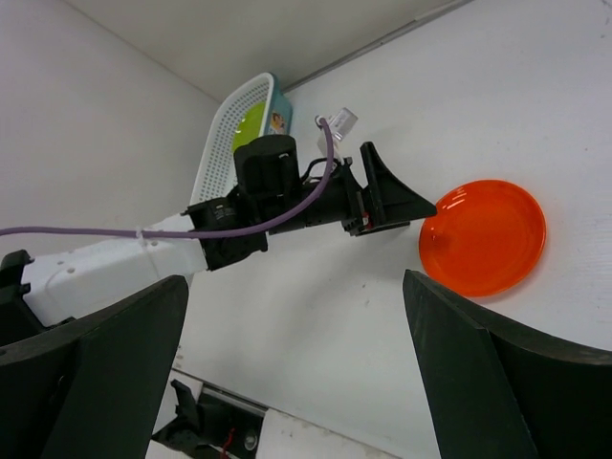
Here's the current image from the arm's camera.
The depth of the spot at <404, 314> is 19.7 inches.
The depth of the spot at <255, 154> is 15.9 inches.
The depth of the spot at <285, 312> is 26.1 inches.
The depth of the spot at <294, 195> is 17.3 inches.
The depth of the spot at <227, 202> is 16.9 inches.
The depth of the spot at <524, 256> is 16.2 inches.
